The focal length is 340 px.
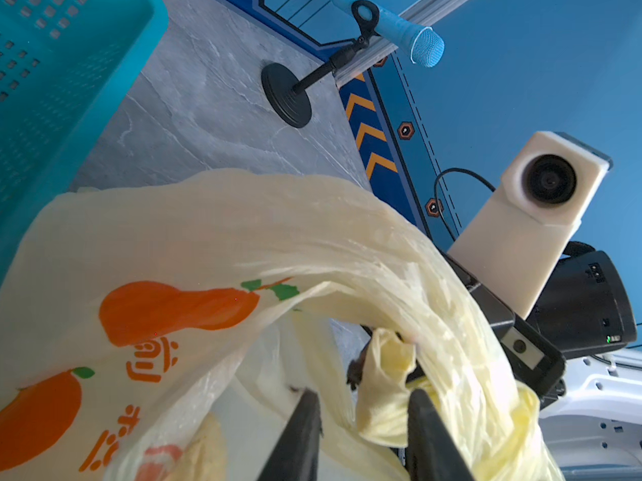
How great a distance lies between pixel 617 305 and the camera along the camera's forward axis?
0.633ft

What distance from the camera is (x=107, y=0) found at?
305mm

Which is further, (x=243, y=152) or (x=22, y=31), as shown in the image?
(x=243, y=152)

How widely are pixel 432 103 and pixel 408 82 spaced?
3.37 inches

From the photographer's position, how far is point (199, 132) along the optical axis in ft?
1.467

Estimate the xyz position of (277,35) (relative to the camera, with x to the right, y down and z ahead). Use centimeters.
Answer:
(-8.5, -38.6, 67.8)

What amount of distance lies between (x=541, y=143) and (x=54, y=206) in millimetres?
225

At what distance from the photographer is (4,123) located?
0.292m

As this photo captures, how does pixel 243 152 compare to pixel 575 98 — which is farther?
pixel 575 98

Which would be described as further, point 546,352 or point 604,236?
point 604,236

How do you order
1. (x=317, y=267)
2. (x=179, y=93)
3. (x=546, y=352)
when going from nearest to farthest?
(x=317, y=267)
(x=546, y=352)
(x=179, y=93)

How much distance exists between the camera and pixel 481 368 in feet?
0.381

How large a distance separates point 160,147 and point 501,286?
37.1 cm

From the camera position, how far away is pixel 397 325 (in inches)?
4.46

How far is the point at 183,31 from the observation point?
47.8cm

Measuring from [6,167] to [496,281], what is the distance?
0.305 m

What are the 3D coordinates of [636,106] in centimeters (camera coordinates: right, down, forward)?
(62.6, -24.8, 58.0)

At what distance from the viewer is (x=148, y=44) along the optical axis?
0.291 m

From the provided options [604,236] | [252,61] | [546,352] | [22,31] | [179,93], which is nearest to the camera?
[546,352]

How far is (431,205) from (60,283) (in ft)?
2.550

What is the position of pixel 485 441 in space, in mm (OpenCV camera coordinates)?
(58, 66, 118)

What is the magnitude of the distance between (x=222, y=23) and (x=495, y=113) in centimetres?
58.9

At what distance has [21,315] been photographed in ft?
0.574
